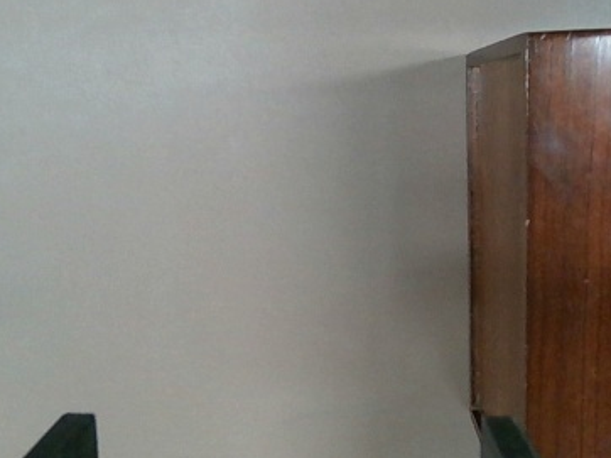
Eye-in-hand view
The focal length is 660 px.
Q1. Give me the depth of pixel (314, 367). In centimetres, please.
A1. 65.0 centimetres.

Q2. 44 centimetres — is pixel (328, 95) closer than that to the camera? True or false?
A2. False.

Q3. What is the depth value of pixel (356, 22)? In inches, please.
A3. 22.9 inches or so.

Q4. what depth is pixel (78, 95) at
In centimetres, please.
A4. Roughly 61.6 centimetres from the viewpoint.

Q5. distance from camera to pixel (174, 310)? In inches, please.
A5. Its depth is about 25.6 inches.

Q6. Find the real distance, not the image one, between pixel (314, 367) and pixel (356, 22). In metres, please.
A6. That's roughly 0.331 metres.

